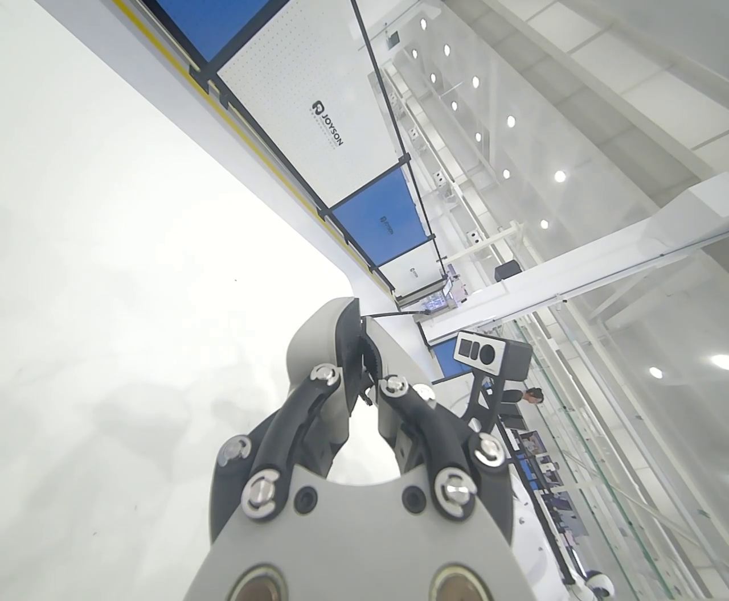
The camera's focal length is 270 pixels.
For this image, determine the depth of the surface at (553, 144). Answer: It's 3821 mm away.
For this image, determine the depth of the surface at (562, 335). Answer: It's 4988 mm away.
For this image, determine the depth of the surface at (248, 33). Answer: It's 1376 mm away.
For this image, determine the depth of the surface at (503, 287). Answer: It's 3852 mm away.
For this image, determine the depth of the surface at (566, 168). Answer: It's 3821 mm away.
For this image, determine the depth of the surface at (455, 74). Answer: It's 4986 mm away.
